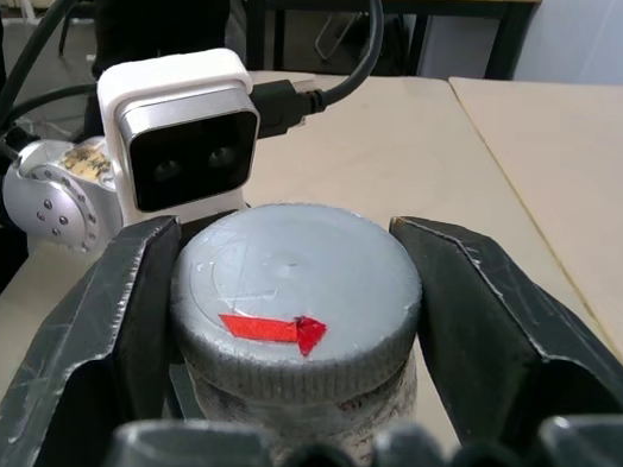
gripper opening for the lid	4 cm
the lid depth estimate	8 cm
